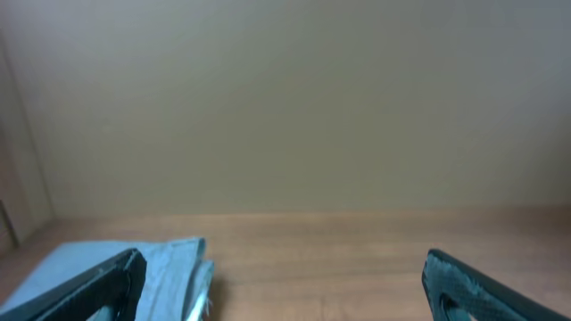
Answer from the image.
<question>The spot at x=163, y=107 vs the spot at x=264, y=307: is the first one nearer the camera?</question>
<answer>no</answer>
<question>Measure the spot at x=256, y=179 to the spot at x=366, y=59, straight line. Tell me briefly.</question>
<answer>Straight line: 36.4 cm.</answer>
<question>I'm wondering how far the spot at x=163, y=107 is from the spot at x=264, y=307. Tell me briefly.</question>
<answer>44.7 cm or so.</answer>
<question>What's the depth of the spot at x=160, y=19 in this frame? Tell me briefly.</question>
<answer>It's roughly 55.5 cm from the lens.</answer>
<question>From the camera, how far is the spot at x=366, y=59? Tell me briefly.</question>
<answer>That's 60.4 cm.</answer>
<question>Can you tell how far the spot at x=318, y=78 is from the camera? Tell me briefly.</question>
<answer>It's about 61.4 cm away.</answer>
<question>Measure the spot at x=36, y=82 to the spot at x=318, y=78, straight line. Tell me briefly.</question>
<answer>Approximately 58.3 cm.</answer>
